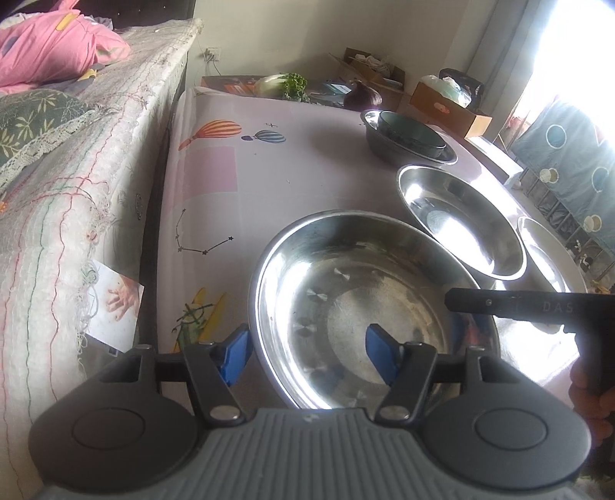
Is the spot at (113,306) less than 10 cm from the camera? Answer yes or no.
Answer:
No.
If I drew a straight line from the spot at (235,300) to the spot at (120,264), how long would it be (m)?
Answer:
Approximately 0.189 m.
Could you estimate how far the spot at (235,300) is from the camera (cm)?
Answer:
Approximately 20.0 cm.
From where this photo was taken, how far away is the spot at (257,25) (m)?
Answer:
Approximately 1.294 m.
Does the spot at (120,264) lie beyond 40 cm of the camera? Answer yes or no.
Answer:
No.
